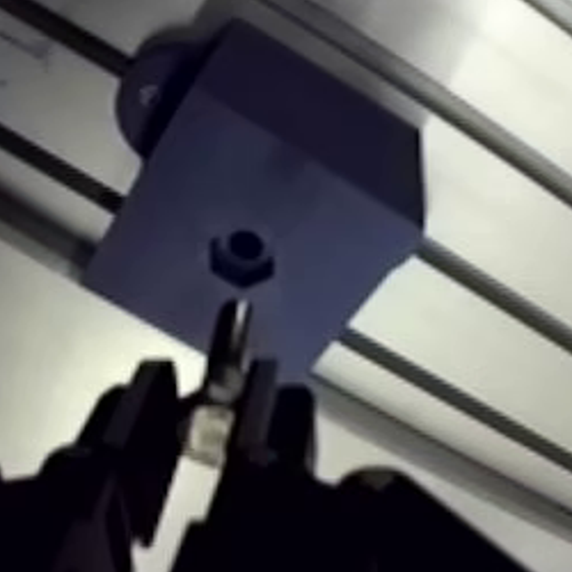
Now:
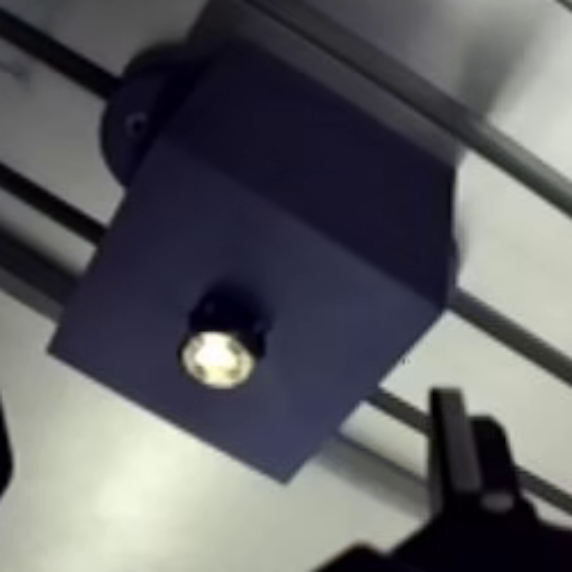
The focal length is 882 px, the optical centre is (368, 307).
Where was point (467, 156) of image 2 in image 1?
[430, 120]
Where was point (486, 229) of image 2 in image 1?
[446, 183]
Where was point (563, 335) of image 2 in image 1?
[514, 275]
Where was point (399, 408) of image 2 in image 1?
[370, 349]
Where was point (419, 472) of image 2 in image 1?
[392, 412]
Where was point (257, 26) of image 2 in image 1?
[252, 10]
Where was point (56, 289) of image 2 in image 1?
[67, 249]
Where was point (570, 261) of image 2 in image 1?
[518, 208]
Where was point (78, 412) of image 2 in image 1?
[82, 364]
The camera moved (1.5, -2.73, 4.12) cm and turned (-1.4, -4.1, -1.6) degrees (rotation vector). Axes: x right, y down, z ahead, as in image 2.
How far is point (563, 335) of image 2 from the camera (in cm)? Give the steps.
Same point in image 1: (514, 275)
Lens distortion: small
Corrected for the turn = (514, 275) rotated by (1.4, 4.1, 1.6) degrees = (581, 258)
Disparity in y = 258 - 335 = -77 px
Pixels from centre = 258 - 307 = -49 px
Depth = (focal length * move down - pixels from centre * move ahead) / disparity = (882 * (-2.73) - (-49) * 4.12) / (-77) = (-2407.86 - (-201.88)) / (-77) = -2205.98 / (-77) = 28.6 cm
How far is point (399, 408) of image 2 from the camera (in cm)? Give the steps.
Same point in image 1: (370, 349)
Lens distortion: small
Corrected for the turn = (370, 349) rotated by (1.4, 4.1, 1.6) degrees = (432, 328)
Disparity in y = 328 - 408 = -80 px
Pixels from centre = 328 - 307 = 21 px
Depth = (focal length * move down - pixels from centre * move ahead) / disparity = (882 * (-2.73) - 21 * 4.12) / (-80) = (-2407.86 - 86.52) / (-80) = -2494.38 / (-80) = 31.2 cm
